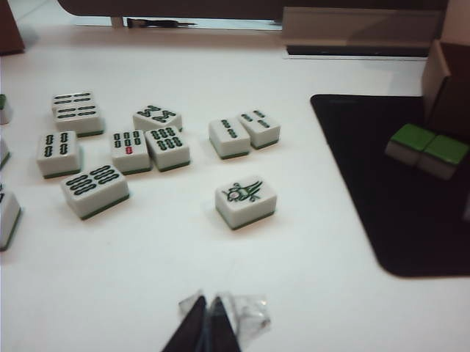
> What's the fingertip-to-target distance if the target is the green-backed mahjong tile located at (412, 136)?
About 325mm straight-line.
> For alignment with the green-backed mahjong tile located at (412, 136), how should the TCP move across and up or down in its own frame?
Go 184mm to the right and 52mm down.
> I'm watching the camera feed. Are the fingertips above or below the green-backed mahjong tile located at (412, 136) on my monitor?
In the photo, the fingertips are below the green-backed mahjong tile located at (412, 136).
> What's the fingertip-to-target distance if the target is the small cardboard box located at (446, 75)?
About 375mm straight-line.
